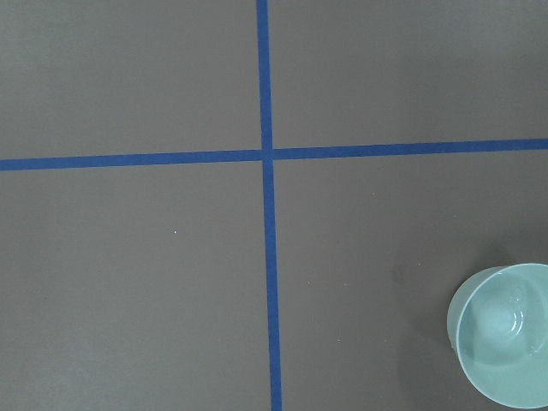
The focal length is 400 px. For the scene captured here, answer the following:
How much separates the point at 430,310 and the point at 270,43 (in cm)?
28.7

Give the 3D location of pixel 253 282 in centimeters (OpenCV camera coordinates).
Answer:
(-1.9, 6.9, 36.7)

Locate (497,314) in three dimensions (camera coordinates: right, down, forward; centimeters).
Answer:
(20.6, 9.9, 36.6)

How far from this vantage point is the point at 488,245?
0.369 m

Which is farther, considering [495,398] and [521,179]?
[521,179]

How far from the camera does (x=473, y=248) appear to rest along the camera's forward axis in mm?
369

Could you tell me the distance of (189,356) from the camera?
36.8cm

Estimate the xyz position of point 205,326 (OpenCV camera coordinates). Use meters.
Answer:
(-0.063, 0.111, 0.368)

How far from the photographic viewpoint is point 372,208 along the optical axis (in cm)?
36.7

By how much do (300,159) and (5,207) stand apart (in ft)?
0.899

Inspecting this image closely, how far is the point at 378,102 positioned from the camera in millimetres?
364

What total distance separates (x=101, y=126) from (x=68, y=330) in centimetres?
19.0

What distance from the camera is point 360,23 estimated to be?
1.190ft

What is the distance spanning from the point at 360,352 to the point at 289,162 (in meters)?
0.189

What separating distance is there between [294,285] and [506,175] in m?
0.221

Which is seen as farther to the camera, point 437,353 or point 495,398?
point 437,353

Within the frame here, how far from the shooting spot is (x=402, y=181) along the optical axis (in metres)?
0.366

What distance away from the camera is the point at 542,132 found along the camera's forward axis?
0.366m

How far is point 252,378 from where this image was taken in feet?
1.212

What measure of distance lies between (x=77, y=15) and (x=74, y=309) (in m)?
0.269
